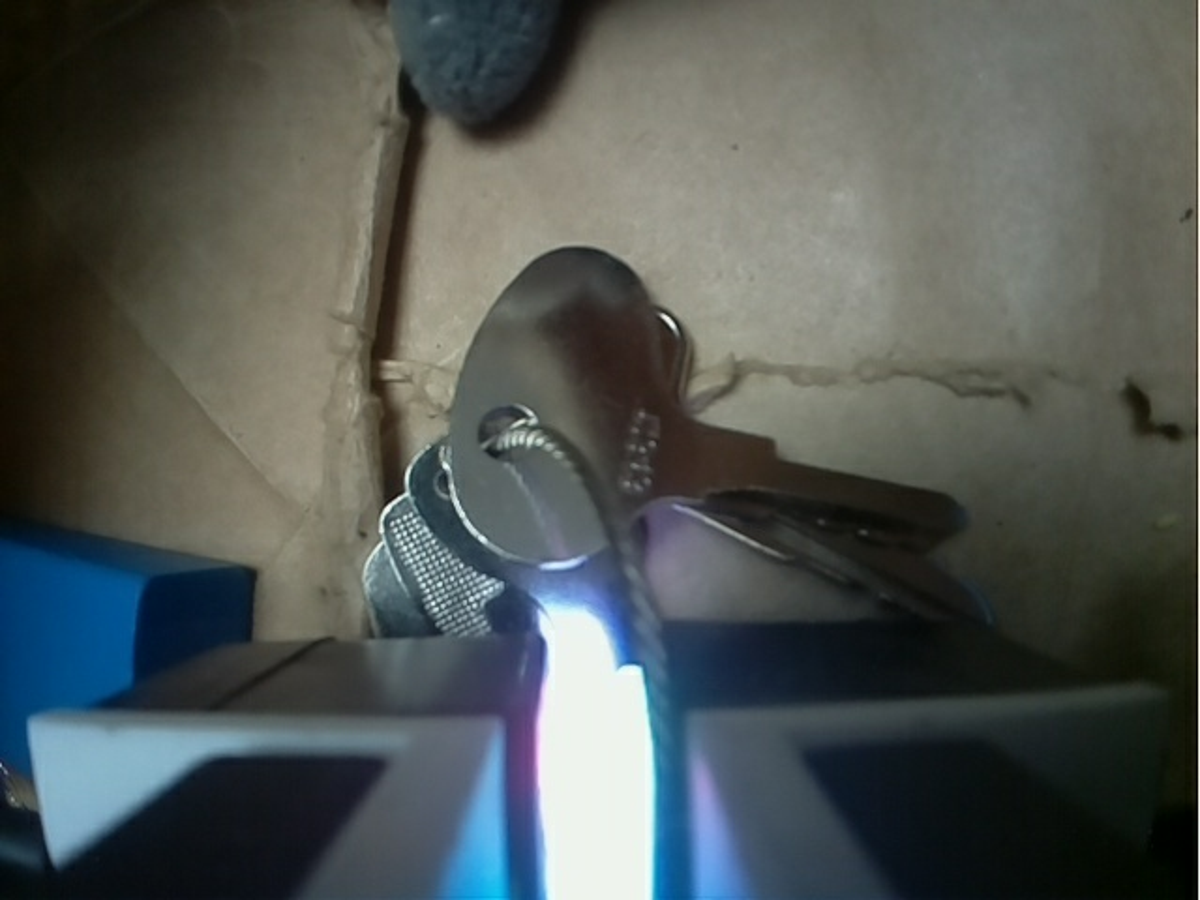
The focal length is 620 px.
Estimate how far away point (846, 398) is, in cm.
6.2
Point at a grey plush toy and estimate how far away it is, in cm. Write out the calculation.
Location: (473, 55)
Opposite edges: (404, 62), (539, 62)
Apparent size = 539 - 404 = 135 px
Actual size ≈ 1.4 cm
Distance = focal length × actual size / apparent size = 620 × 1.4 / 135 = 6.4 cm
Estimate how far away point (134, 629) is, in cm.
6.2
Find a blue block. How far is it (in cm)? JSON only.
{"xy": [102, 614], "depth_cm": 6.4}
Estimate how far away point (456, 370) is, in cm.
7.1
